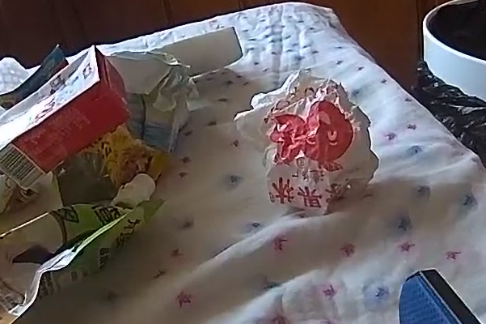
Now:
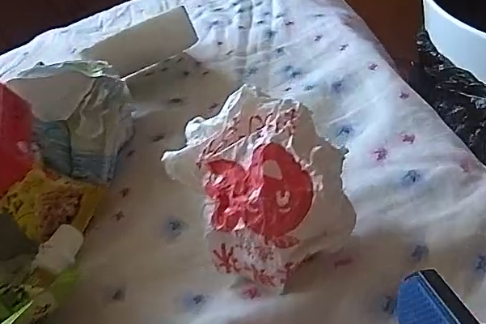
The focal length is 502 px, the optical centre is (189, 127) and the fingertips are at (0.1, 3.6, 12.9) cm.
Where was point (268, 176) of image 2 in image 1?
[322, 121]
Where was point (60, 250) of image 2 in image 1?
[139, 190]
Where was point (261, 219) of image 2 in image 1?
[317, 149]
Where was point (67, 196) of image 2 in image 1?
[141, 155]
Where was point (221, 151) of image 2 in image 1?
[285, 108]
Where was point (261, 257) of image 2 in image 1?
[314, 179]
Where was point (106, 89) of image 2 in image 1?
[180, 75]
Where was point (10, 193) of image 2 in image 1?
[104, 140]
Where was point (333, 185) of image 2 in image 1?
[364, 136]
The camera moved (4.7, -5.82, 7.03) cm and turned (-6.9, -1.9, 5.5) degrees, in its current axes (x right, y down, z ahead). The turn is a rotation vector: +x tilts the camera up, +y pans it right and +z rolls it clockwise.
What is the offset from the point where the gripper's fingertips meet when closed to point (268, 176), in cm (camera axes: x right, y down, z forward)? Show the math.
In image 1: (322, 121)
Lens distortion: small
Without the rotation = (322, 121) rotated by (6.9, 1.9, -5.5) degrees = (337, 46)
Parallax in y = 46 - 176 = -130 px
Pixels from centre = 46 - 127 = -81 px
Depth = (focal length × move down - pixels from centre × move ahead) / parallax = (502 × (-5.82) - (-81) × 7.03) / (-130) = (-2921.64 - (-569.43)) / (-130) = -2352.21 / (-130) = 18.1 cm
Right of the camera = (x - centre x) × depth / focal length = (268 - 189) × 18.1 / 502 = 2.8 cm
Down from the camera = (y - centre y) × depth / focal length = (176 - 127) × 18.1 / 502 = 1.8 cm
From the fingertips = (right, down, depth) - fingertips = (2.8, 1.8, 18.1) - (0.1, 3.6, 12.9) = (2.7, -1.8, 5.2) cm
Between the fingers? no
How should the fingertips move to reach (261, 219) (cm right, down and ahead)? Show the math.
In image 1: (317, 149)
Lens distortion: small
Without the rotation = (317, 149) rotated by (6.9, 1.9, -5.5) degrees = (334, 75)
Parallax in y = 75 - 219 = -144 px
Pixels from centre = 75 - 127 = -52 px
Depth = (focal length × move down - pixels from centre × move ahead) / parallax = (502 × (-5.82) - (-52) × 7.03) / (-144) = (-2921.64 - (-365.56)) / (-144) = -2556.08 / (-144) = 17.8 cm
Right of the camera = (x - centre x) × depth / focal length = (261 - 189) × 17.8 / 502 = 2.6 cm
Down from the camera = (y - centre y) × depth / focal length = (219 - 127) × 17.8 / 502 = 3.3 cm
From the fingertips = (right, down, depth) - fingertips = (2.6, 3.3, 17.8) - (0.1, 3.6, 12.9) = (2.5, -0.3, 4.9) cm
Between the fingers? no
